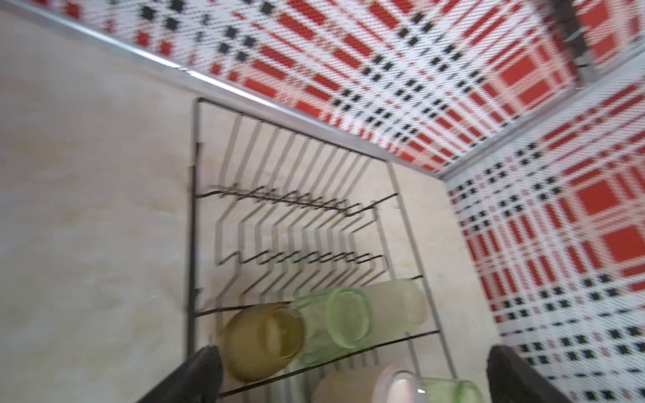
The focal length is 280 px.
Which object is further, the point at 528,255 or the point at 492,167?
the point at 492,167

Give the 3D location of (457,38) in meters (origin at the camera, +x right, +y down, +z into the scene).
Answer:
(0.272, -0.307, 0.537)

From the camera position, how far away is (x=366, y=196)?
0.627 meters

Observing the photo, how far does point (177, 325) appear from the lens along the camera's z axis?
12.95 inches

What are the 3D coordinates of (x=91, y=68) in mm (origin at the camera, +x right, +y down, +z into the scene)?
(-296, -161, 403)

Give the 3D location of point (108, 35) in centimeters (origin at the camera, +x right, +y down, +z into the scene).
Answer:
(-31.7, -23.3, 46.3)

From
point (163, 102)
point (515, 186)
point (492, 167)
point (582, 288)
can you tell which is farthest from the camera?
point (492, 167)

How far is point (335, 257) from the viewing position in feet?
1.621

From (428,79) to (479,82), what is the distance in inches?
5.34

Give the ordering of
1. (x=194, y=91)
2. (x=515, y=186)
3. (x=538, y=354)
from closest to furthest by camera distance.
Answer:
(x=194, y=91) < (x=538, y=354) < (x=515, y=186)

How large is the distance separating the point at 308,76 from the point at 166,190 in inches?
13.79

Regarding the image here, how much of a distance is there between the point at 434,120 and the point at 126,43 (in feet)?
2.205

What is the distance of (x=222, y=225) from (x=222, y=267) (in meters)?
0.056

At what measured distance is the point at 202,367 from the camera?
0.090m

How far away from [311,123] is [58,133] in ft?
1.381

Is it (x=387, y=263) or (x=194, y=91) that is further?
(x=387, y=263)

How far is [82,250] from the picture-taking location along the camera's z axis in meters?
0.314

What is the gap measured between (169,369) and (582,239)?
0.874 m

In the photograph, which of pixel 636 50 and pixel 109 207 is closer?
pixel 109 207

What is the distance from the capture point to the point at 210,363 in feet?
0.310

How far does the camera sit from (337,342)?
0.303 metres

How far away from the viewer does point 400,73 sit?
0.604 meters

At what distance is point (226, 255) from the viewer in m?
0.392
